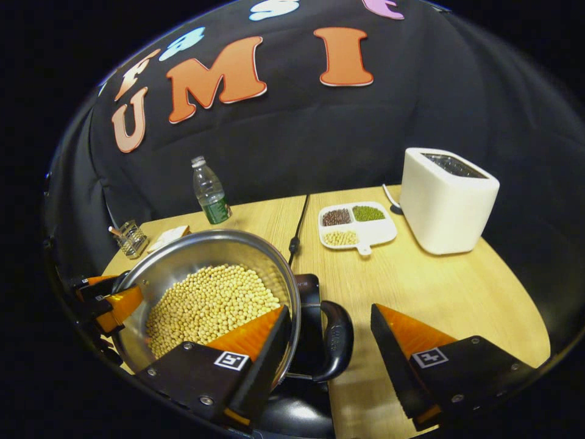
1. Please determine how far apart the point at column 322, row 94 and the point at column 353, row 131 are.
[A] 6 inches
[B] 12 inches
[A] 6 inches
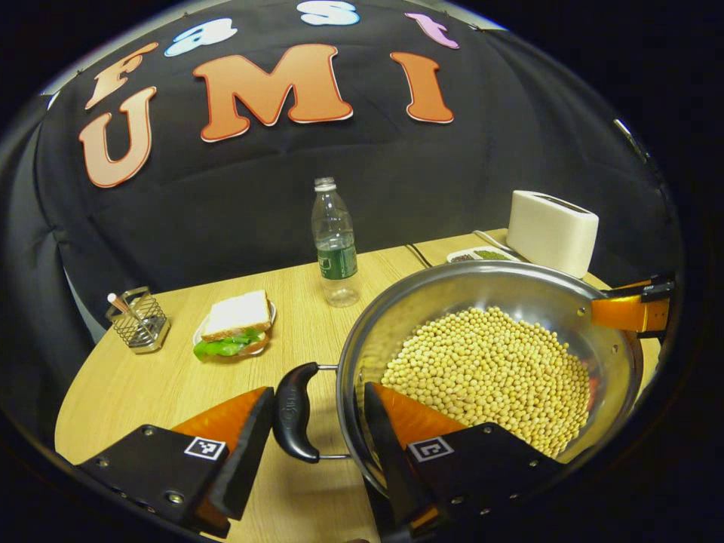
2. Please determine how far apart the bottle at pixel column 332, row 241 and the point at column 284, row 142 are.
[A] 7 inches
[B] 13 inches
[C] 25 inches
[D] 4 inches
[B] 13 inches
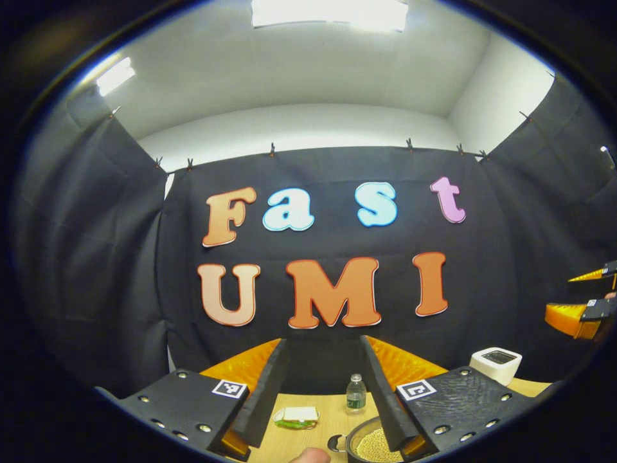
3. Please determine how far apart the point at column 166, row 242 and the point at column 358, row 247 are.
[A] 17 inches
[B] 37 inches
[B] 37 inches
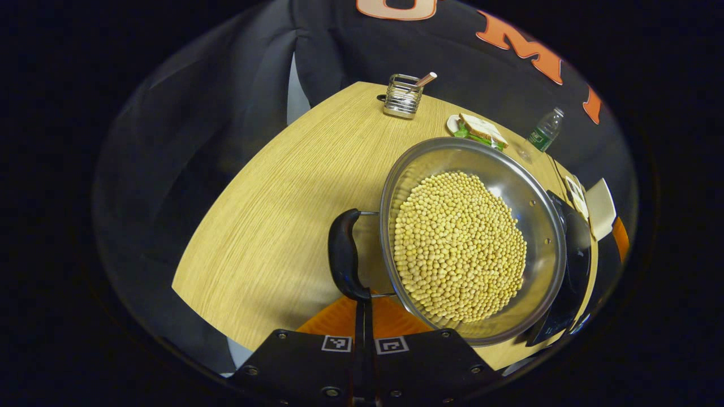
4. Please determine how far apart the point at column 375, row 115 and the steel pot at pixel column 511, row 187 are.
[A] 7 inches
[B] 36 inches
[C] 21 inches
[D] 13 inches
[D] 13 inches
